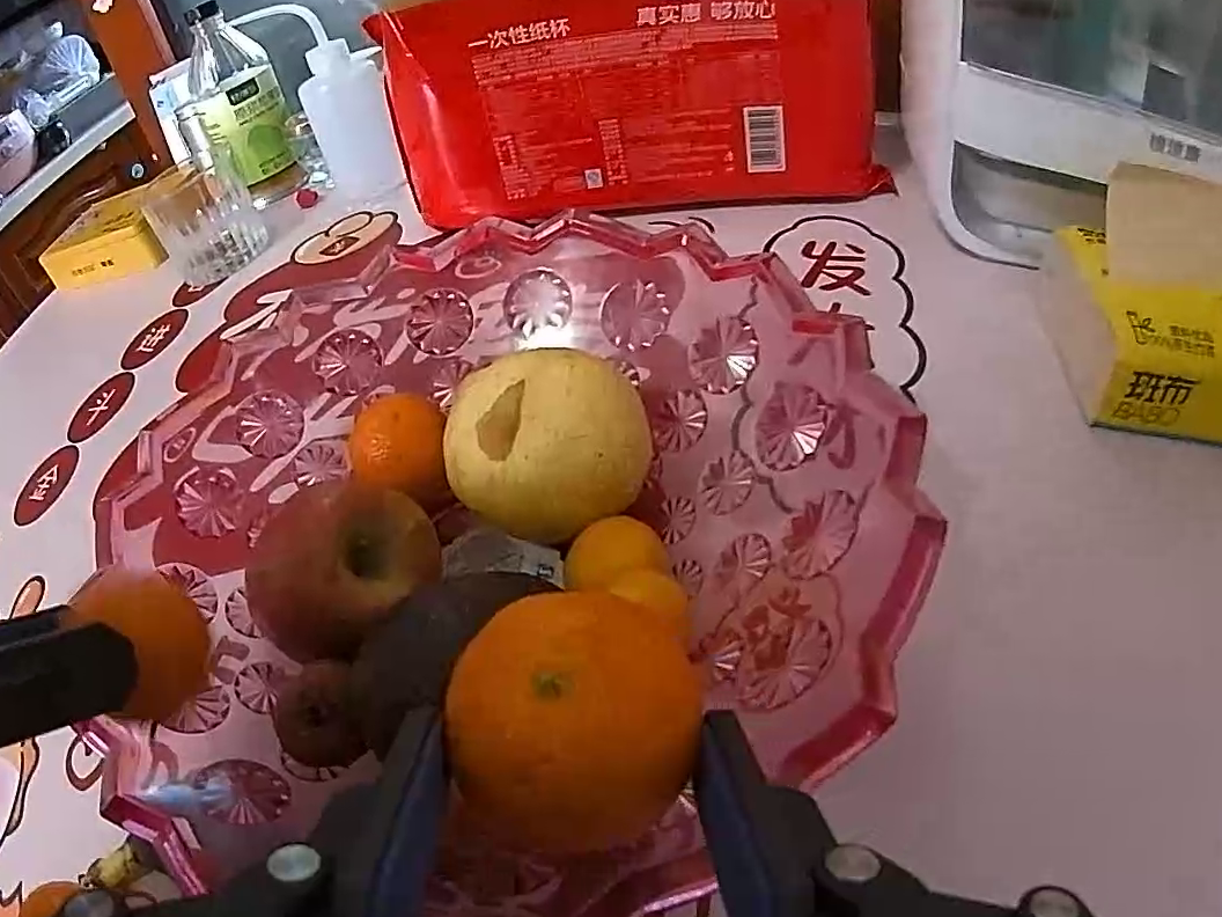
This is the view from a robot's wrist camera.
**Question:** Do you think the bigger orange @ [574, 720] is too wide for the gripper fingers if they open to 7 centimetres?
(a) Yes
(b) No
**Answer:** (b) No

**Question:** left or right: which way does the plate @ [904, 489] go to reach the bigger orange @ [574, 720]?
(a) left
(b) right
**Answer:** (a) left

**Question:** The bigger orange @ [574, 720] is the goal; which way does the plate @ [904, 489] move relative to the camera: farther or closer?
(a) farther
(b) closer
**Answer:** (b) closer

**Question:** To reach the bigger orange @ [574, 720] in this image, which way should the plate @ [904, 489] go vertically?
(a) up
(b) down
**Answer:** (b) down

